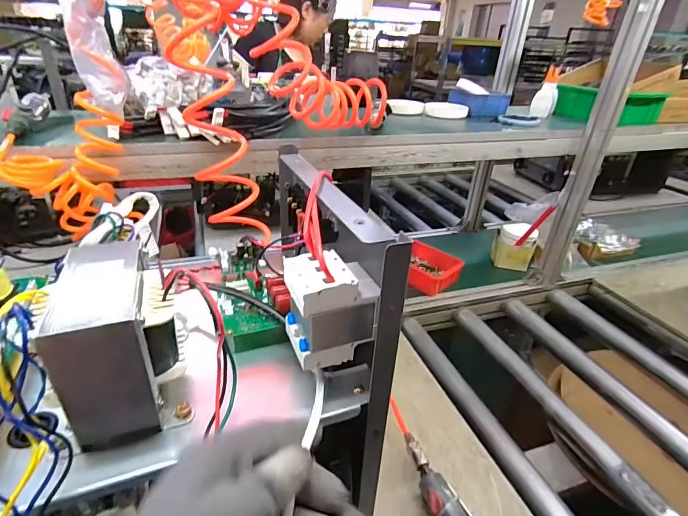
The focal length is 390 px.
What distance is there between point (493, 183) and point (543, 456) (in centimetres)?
145.0

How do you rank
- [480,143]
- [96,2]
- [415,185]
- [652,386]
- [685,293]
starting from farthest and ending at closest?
[415,185] → [685,293] → [652,386] → [480,143] → [96,2]

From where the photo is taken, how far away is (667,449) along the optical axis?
2.270 ft

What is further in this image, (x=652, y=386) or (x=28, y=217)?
(x=28, y=217)

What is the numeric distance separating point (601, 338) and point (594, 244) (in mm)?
330

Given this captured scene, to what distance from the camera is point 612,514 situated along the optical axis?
89.7 cm

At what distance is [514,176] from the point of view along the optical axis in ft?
6.261

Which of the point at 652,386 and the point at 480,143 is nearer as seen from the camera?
the point at 480,143

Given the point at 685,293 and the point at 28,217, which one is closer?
the point at 685,293

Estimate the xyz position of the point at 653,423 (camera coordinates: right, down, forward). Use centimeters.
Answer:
(54.5, 29.3, 70.2)

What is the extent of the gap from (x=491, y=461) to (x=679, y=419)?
1.840 ft

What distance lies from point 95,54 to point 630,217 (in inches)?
75.05

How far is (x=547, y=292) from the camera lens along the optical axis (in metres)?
1.057

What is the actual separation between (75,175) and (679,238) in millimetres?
1777

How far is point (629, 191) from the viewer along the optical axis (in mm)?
1747

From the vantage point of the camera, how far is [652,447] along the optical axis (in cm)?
73.5

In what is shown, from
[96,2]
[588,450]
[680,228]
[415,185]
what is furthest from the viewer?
[415,185]

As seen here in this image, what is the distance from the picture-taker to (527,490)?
1.932 feet

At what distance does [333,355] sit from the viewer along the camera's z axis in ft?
1.016

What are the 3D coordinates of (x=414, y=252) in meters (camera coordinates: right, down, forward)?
(0.197, -0.015, 1.102)

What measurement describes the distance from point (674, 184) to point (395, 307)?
8.548 ft

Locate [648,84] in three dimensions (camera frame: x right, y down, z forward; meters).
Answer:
(0.733, -0.420, 0.960)

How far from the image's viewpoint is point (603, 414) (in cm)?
85.6
